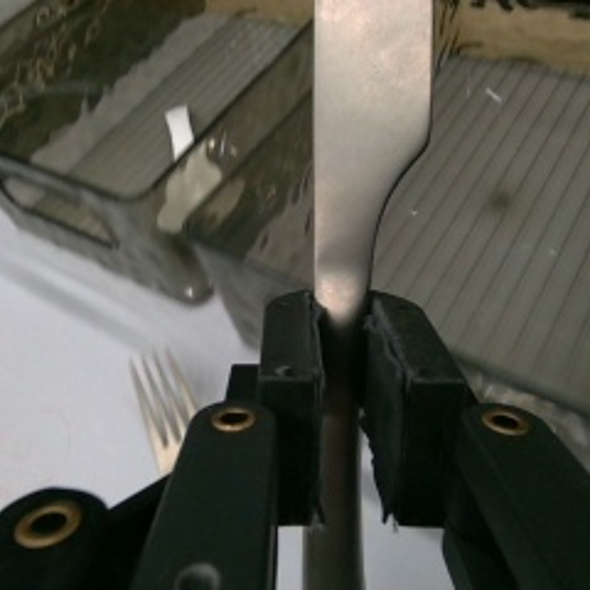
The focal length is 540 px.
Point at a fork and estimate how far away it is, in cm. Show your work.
Pixel: (161, 387)
Opposite edges: (143, 418), (192, 402)
Apparent span = sqrt((192 - 143)**2 + (418 - 402)**2) = 52 px
True span ~ 2.3 cm
Depth = focal length * true span / apparent span = 540 * 2.3 / 52 = 23.9 cm
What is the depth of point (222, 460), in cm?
6.1
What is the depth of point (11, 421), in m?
0.249
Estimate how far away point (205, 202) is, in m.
0.196
